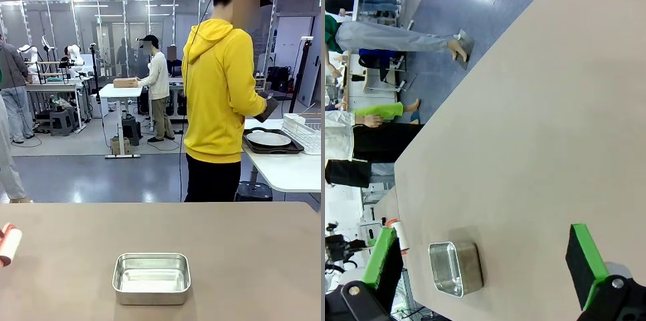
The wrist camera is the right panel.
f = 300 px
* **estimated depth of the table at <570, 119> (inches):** 15.8
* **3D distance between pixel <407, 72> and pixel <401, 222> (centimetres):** 357.5
